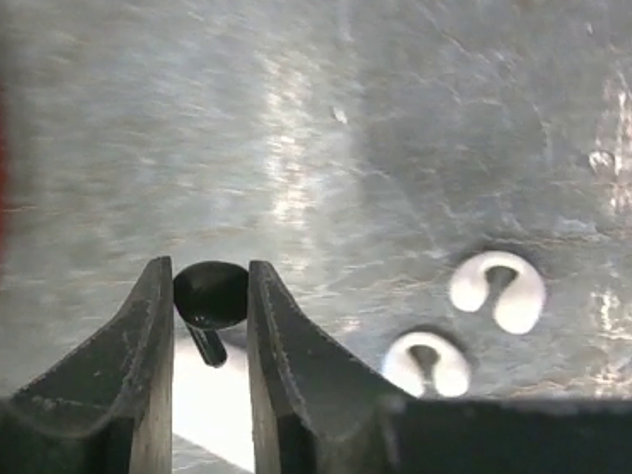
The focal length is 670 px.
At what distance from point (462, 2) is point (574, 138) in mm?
53

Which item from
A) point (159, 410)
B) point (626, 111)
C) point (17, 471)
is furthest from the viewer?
point (626, 111)

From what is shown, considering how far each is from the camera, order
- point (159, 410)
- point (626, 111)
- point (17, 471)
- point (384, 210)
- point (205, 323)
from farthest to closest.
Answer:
point (384, 210) > point (626, 111) > point (205, 323) > point (159, 410) > point (17, 471)

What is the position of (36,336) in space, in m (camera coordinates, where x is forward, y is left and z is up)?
(0.281, 0.122, -0.044)

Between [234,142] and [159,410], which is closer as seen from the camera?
[159,410]

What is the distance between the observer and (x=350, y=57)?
0.710 feet

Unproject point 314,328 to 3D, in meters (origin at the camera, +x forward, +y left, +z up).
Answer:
(0.106, 0.001, -0.014)

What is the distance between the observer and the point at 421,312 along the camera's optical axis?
0.774 feet

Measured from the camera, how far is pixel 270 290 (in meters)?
0.123

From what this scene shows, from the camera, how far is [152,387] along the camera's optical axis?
0.272 ft

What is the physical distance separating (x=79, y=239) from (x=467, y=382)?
15.5 cm

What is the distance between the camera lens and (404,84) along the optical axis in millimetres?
215

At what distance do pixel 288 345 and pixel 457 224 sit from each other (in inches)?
5.42

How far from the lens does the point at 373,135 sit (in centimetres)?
22.2

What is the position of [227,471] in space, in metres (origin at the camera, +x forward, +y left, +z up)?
(0.275, 0.037, -0.095)

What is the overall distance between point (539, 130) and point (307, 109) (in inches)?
2.84

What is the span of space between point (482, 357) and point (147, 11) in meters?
0.166

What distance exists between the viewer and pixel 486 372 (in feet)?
0.777

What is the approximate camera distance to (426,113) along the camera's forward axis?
0.710 ft

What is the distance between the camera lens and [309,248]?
23.9 cm

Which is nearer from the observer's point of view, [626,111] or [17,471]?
[17,471]

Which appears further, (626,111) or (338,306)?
(338,306)

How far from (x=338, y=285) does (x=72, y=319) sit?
116 mm
